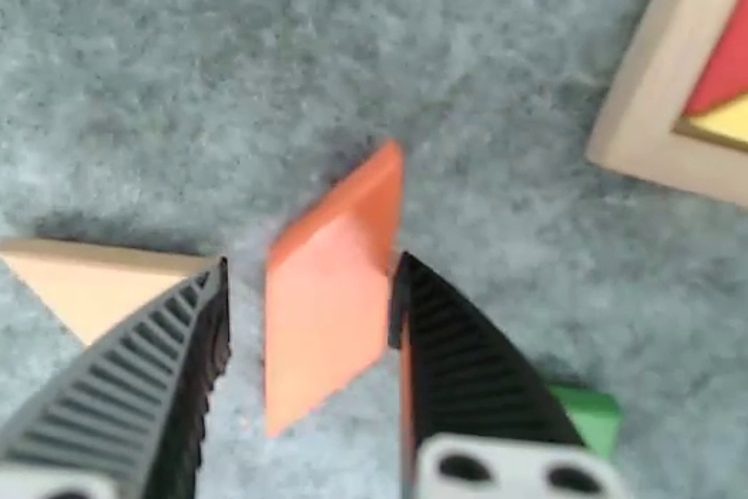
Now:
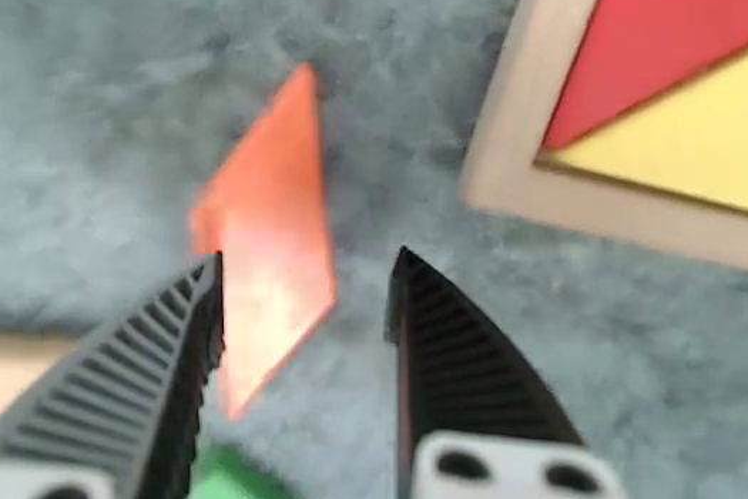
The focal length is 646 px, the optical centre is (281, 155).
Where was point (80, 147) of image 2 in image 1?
[201, 48]
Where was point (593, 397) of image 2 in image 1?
[674, 357]
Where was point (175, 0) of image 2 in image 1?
out of view
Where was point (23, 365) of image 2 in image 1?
[115, 272]
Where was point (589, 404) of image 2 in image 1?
[669, 364]
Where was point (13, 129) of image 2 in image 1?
[134, 21]
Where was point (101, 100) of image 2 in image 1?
out of view
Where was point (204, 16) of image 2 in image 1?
out of view
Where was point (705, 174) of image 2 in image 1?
out of view
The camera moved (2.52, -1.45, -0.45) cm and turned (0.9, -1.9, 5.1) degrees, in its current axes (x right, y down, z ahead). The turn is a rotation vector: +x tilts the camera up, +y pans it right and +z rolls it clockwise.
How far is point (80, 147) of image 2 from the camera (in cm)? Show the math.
Match in image 1: (201, 48)
Lens distortion: small
With the camera's turn undone = (201, 48) rotated by (-0.9, 1.9, -5.1) degrees = (214, 65)
Disparity in x = 214 − 80 = 134 px
Pixels from centre = 214 − 281 = -67 px
Depth = (focal length × move right − pixels from centre × move ahead) ÷ disparity = (646 × 2.52 − (-67) × (-0.45)) ÷ 134 = (1627.92 − 30.15) ÷ 134 = 1597.77 ÷ 134 = 11.9 cm
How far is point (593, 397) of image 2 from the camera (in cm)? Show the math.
Match in image 1: (674, 357)
Lens distortion: small
With the camera's turn undone = (674, 357) rotated by (-0.9, 1.9, -5.1) degrees = (723, 335)
Disparity in x = 723 − 593 = 130 px
Pixels from centre = 723 − 281 = 442 px
Depth = (focal length × move right − pixels from centre × move ahead) ÷ disparity = (646 × 2.52 − 442 × (-0.45)) ÷ 130 = (1627.92 − (-198.9)) ÷ 130 = 1826.82 ÷ 130 = 14.1 cm
